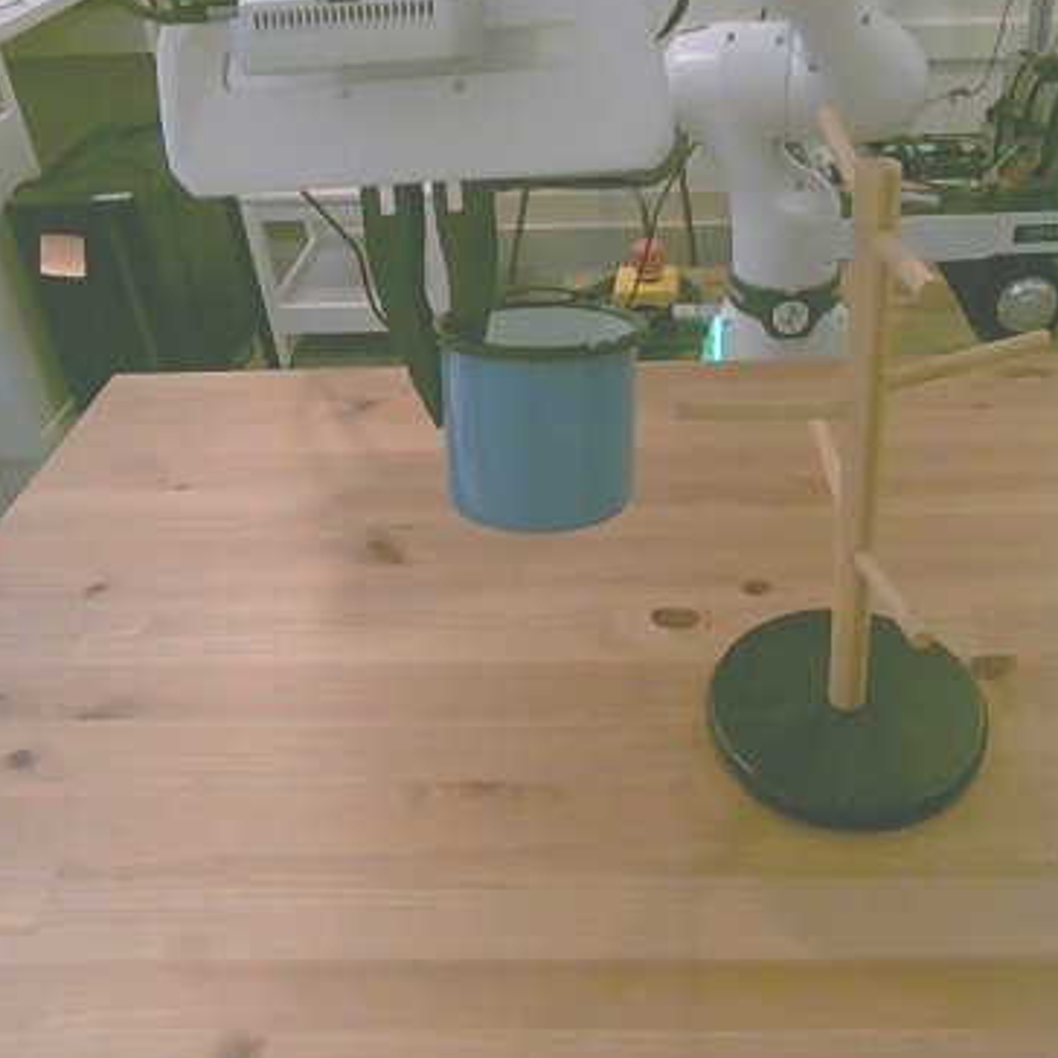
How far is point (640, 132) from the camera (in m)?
0.418
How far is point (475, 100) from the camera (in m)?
0.423
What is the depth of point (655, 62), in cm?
41.1
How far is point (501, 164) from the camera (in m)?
0.430
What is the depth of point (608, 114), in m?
0.418
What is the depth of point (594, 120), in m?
0.419
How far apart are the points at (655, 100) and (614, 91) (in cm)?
1.5
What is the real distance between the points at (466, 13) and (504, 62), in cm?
2.2
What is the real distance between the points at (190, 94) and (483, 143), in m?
0.117
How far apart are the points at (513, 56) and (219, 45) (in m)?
0.114
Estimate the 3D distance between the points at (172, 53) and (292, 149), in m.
0.055
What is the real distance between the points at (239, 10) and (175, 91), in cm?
4.2
